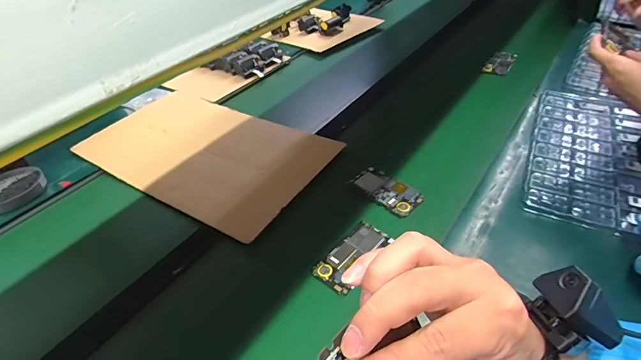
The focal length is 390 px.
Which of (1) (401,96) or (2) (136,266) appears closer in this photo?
(2) (136,266)

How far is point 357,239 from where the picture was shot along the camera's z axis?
0.596 metres

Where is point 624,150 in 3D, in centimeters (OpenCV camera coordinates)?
(54.7, -5.3, 70.5)

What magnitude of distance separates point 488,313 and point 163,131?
2.731 feet

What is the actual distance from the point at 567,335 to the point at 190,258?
1.641 feet

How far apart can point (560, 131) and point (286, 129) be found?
0.542 metres

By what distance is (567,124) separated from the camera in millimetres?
772

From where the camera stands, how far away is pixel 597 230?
582mm

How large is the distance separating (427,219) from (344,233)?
0.433ft

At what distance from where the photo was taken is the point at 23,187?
73.0 centimetres

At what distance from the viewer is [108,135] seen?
2.856 feet

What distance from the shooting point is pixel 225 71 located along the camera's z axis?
1098 millimetres

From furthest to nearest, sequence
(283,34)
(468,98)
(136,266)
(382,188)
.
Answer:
(283,34) > (468,98) > (382,188) > (136,266)

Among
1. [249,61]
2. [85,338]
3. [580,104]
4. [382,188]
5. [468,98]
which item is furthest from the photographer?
[249,61]

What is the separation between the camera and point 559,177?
66.5 cm

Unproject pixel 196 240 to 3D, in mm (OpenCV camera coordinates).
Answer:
(-198, 96, 625)

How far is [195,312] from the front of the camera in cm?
55.2

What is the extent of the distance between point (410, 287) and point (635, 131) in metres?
0.786

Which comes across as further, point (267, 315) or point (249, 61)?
point (249, 61)

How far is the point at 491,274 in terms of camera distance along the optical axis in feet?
0.756

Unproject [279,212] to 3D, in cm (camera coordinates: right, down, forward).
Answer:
(-6.9, 5.4, 65.5)

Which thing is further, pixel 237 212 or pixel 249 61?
pixel 249 61

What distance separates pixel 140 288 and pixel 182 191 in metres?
0.200
